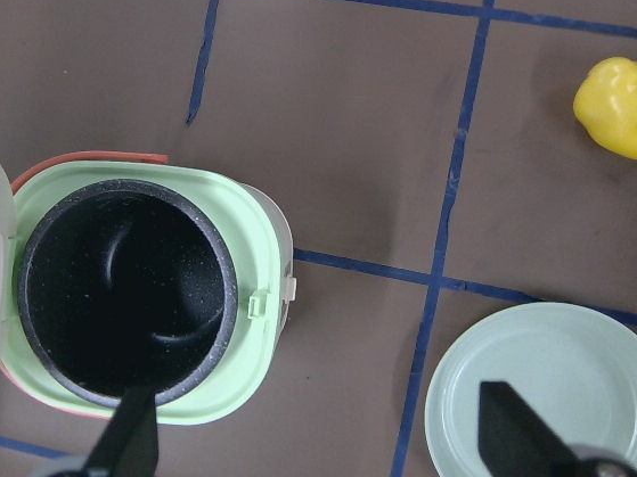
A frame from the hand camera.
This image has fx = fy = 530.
the green plate @ 564,356 offset from the fingertips along pointing direction	28cm
required lateral move for the green plate @ 564,356	Right
